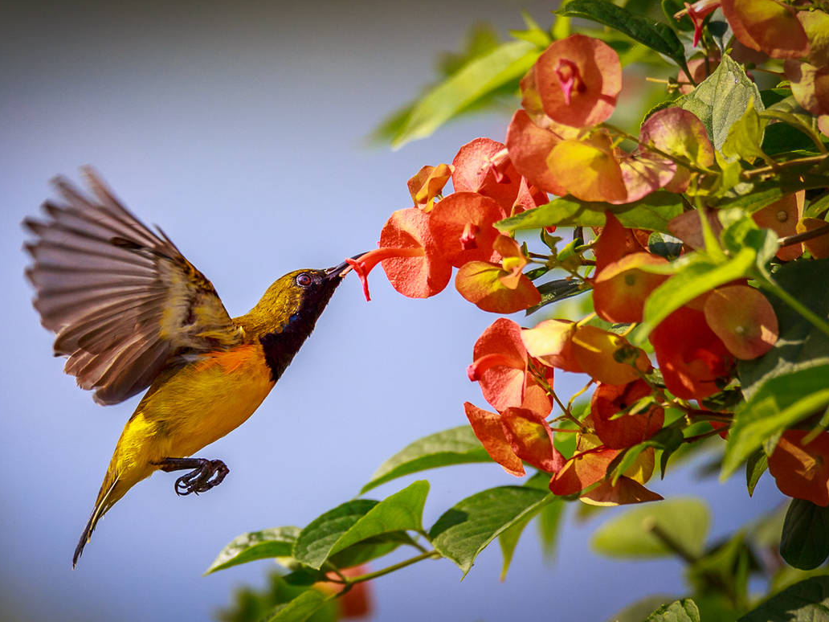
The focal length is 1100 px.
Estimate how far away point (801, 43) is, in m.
0.297
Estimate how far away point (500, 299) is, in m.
0.313
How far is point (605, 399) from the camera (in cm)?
30.5
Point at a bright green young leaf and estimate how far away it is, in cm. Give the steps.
Location: (597, 216)
Edge pixels: (495, 224), (682, 209)
Apparent size = sqrt((682 - 495)^2 + (224 - 209)^2) = 188 px
True size: about 5.0 cm
Depth = focal length * true size / apparent size = 1100 * 5.0 / 188 = 29.3 cm
